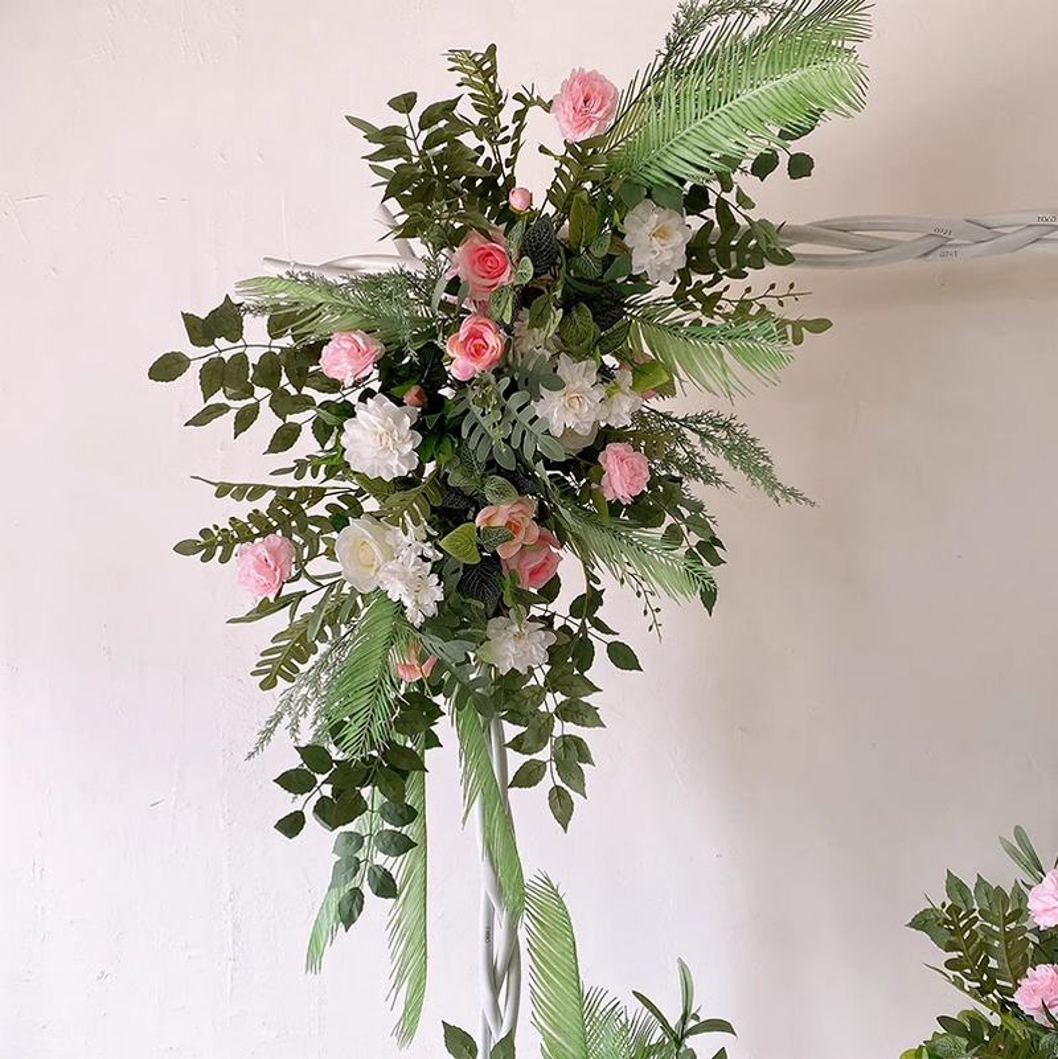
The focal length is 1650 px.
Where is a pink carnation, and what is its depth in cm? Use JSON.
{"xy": [585, 105], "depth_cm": 194.7}
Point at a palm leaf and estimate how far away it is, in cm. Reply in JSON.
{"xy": [410, 916], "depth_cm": 209.6}
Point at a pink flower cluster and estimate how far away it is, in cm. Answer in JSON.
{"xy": [524, 542], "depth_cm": 199.4}
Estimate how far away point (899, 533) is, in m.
2.393
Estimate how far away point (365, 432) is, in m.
1.929
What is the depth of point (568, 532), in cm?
203.7
